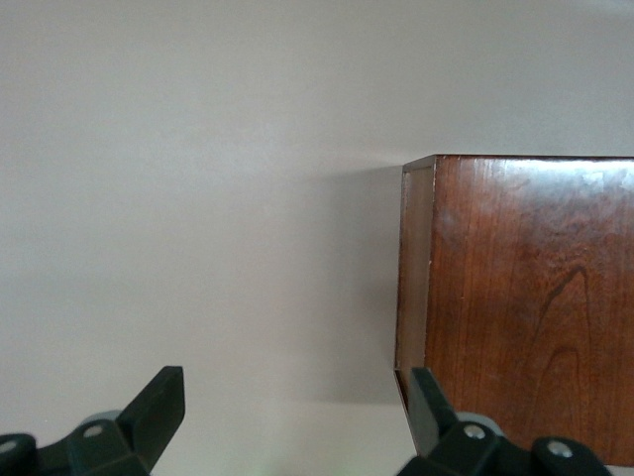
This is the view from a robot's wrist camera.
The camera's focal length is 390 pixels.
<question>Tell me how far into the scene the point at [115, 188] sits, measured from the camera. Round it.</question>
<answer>63 cm</answer>
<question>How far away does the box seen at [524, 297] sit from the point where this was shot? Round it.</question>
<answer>41 cm</answer>
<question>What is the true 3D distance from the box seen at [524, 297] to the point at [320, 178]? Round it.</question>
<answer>34 cm</answer>
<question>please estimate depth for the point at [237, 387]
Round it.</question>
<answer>67 cm</answer>
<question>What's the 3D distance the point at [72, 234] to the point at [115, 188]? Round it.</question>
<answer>11 cm</answer>
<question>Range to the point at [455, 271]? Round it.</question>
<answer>41 cm</answer>
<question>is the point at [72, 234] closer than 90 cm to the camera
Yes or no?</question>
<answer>yes</answer>
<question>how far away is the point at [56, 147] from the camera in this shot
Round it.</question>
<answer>63 cm</answer>
